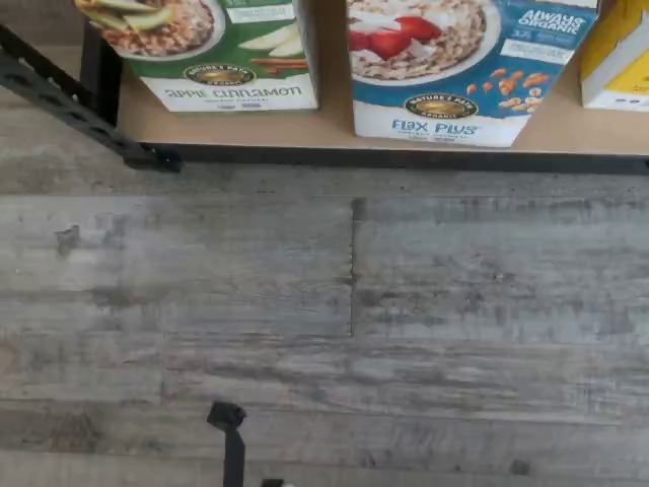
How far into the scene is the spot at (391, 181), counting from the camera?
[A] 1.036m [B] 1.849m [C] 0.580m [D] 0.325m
C

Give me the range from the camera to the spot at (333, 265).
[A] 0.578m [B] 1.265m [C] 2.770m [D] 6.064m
A

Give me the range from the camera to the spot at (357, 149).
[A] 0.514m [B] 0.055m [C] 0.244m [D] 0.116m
A

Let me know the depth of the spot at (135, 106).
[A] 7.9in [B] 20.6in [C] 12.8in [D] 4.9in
B

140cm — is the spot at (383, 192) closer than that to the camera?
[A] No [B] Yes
B

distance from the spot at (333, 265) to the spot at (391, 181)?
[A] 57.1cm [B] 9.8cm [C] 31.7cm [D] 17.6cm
B

